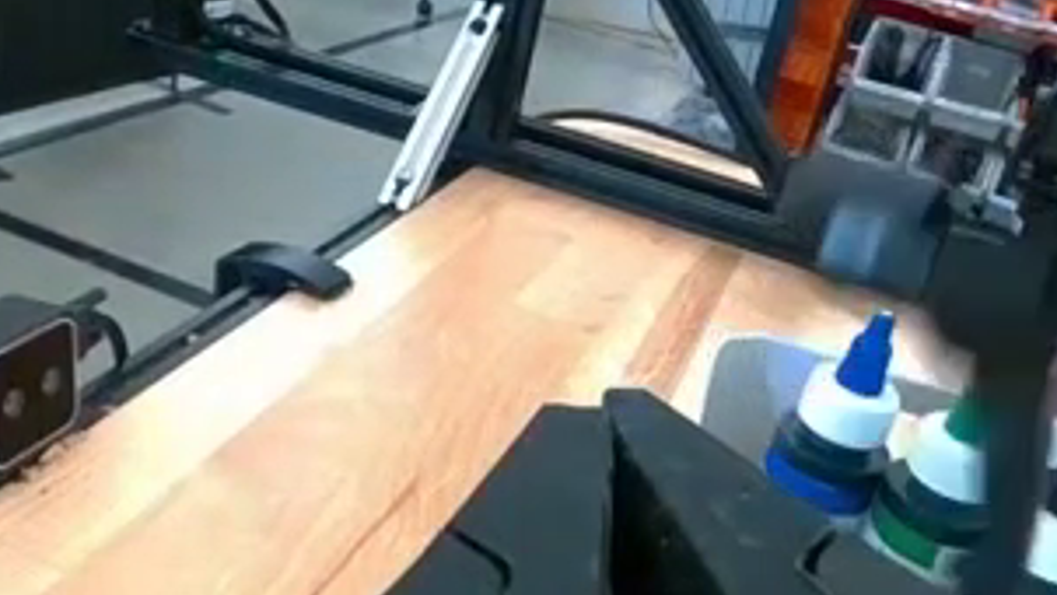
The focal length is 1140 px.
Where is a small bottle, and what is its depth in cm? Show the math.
Pixel: (831, 439)
Edge pixels: (805, 386), (889, 429)
Span in pixels = √((889 - 805)² + (429 - 386)²) = 94 px
Physical span ≈ 2.7 cm
Distance = focal length · physical span / span in pixels = 1140 · 2.7 / 94 = 32.7 cm
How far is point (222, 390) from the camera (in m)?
0.452
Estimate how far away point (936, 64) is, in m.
2.147
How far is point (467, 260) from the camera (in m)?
0.611
